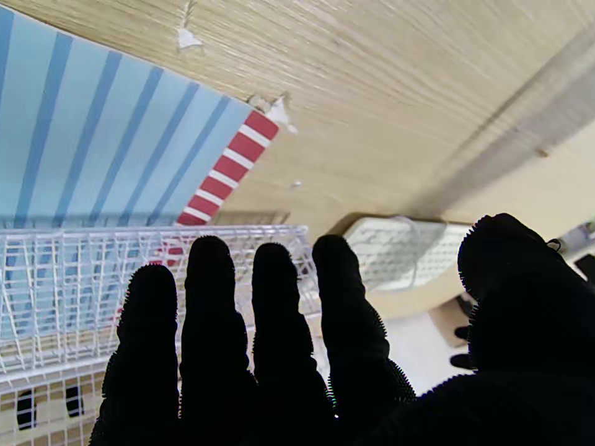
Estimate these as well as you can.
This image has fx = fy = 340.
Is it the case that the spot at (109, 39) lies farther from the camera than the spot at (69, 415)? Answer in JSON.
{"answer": false}
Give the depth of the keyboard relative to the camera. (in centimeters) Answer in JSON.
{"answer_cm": 42.0}
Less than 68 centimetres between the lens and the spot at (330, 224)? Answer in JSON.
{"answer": true}
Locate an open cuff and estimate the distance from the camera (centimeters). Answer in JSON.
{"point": null, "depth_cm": null}
